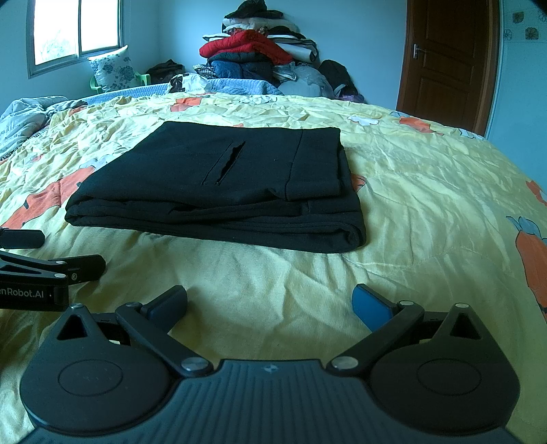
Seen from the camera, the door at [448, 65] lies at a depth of 1471 mm.
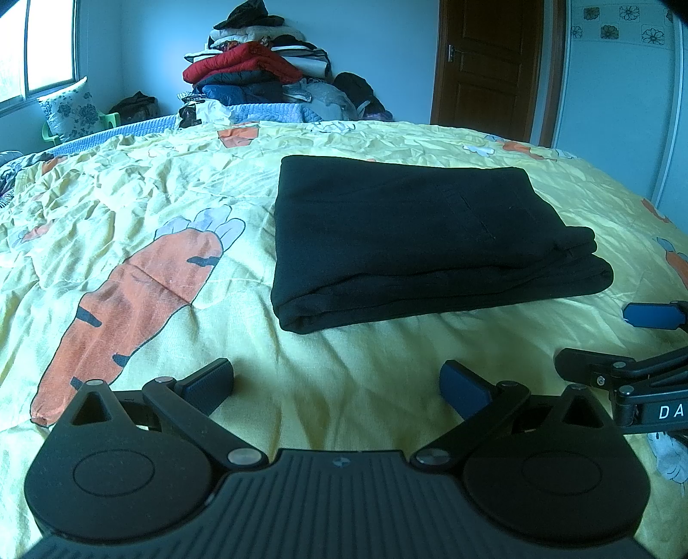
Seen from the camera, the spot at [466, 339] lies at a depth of 162 mm.
